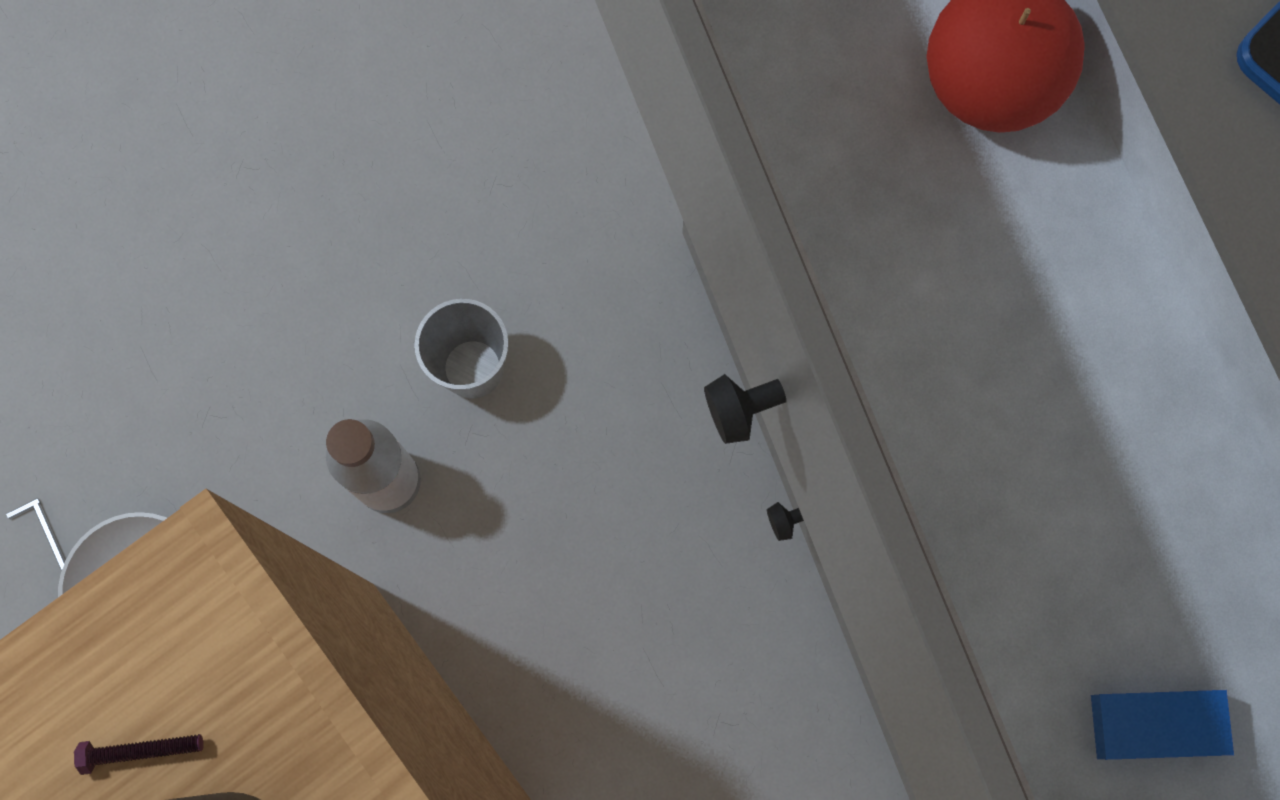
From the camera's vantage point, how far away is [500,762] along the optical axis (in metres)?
1.091

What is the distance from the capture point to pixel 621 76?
48.47 inches

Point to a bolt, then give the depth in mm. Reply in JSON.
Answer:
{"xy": [133, 751], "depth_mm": 672}

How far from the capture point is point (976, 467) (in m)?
0.662

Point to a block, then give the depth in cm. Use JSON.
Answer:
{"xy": [1162, 724], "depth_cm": 62.5}

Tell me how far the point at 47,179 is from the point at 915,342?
2.677ft

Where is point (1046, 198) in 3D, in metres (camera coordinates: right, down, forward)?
(0.184, -0.091, 0.689)

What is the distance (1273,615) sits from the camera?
0.648 m

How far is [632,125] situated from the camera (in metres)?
1.222

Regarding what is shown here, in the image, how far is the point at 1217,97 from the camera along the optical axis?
0.531 metres

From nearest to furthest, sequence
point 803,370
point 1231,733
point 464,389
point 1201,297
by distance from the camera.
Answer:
point 803,370 → point 1231,733 → point 1201,297 → point 464,389

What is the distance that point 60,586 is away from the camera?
3.661 feet

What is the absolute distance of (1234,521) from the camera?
656 millimetres

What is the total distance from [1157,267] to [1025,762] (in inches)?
8.92

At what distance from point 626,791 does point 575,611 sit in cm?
13.6

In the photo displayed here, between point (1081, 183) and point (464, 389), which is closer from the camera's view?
point (1081, 183)

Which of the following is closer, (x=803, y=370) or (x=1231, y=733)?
(x=803, y=370)

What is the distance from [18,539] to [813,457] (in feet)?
2.585

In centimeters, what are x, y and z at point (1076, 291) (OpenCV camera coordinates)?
(19.4, -4.8, 67.9)
